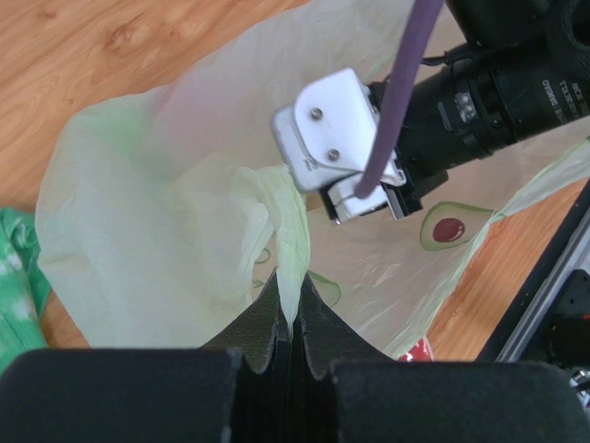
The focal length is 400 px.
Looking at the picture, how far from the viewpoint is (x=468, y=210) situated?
0.878 feet

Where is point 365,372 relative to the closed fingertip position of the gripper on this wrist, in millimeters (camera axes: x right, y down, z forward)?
(8, -8, -116)

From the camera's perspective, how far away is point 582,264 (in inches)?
21.74

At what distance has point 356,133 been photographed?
0.598ft

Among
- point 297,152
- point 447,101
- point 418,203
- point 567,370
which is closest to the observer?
point 297,152

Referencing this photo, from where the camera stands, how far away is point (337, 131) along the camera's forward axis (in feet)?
0.596

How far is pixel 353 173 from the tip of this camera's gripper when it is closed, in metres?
0.063

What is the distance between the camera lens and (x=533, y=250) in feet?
1.754

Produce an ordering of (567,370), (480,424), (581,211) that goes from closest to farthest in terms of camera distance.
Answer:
(480,424)
(567,370)
(581,211)

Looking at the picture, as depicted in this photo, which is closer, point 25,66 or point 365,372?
point 365,372

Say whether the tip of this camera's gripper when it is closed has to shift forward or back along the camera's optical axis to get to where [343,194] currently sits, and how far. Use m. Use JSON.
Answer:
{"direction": "forward", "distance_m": 0.033}

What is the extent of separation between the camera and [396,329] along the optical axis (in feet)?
0.856

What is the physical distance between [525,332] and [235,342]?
546 mm

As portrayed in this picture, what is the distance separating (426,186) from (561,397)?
0.728 ft

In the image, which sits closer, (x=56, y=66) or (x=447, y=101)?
(x=447, y=101)

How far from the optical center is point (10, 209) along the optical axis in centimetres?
35.0

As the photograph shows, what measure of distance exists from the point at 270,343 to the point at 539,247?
22.47 inches

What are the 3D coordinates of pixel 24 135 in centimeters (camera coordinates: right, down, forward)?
(-26.6, -8.5, 38.7)

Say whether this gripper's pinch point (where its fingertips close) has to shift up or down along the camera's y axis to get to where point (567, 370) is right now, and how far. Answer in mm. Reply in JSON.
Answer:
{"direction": "down", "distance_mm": 166}

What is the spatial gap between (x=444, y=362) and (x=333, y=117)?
0.161 m

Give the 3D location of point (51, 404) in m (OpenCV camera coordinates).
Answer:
(-0.019, 0.014, 0.030)

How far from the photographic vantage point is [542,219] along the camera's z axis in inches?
21.49

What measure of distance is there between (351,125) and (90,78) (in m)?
0.346

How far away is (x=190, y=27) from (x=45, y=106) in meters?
0.175

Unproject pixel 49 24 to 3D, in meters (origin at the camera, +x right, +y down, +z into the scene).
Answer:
(-0.253, -0.203, 0.407)

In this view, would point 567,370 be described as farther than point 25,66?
Yes

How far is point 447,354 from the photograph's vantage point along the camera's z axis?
1.569ft
